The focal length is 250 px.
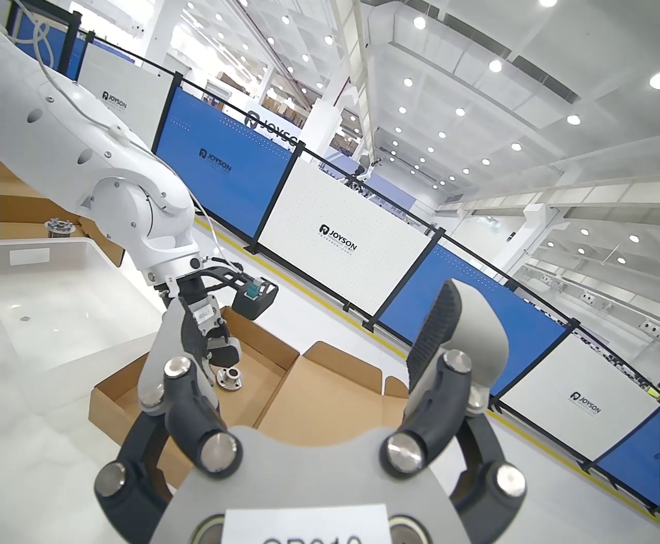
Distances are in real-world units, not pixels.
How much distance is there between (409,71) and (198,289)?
4432 mm

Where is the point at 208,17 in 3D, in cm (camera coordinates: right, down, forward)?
(-188.4, -404.4, 371.6)

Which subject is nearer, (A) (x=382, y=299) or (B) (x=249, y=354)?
(B) (x=249, y=354)

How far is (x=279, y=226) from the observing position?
4.997 ft

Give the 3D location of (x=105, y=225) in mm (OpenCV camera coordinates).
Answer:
(-261, -48, 285)

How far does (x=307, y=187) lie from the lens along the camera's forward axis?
1.43 m

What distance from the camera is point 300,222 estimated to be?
4.871 ft

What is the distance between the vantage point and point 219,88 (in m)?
3.60

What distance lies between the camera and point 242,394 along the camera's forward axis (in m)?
0.45

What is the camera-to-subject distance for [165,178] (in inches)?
11.63

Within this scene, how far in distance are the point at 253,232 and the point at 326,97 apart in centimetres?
302.3

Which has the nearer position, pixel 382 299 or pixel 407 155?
pixel 382 299

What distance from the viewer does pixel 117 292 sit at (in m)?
0.49

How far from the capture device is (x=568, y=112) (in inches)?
100.82

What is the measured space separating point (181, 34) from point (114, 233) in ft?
18.02

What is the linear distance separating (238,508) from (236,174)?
1.64 meters

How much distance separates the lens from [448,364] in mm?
72

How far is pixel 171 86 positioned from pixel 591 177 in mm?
4807

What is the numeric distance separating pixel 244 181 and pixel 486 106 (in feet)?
11.82

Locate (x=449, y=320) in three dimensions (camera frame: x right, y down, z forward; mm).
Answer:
(43, 19, 83)

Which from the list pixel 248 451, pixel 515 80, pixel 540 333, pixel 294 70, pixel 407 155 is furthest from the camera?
pixel 407 155

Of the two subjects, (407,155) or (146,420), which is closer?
(146,420)

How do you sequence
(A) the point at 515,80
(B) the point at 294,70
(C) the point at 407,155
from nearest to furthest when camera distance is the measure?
1. (A) the point at 515,80
2. (B) the point at 294,70
3. (C) the point at 407,155
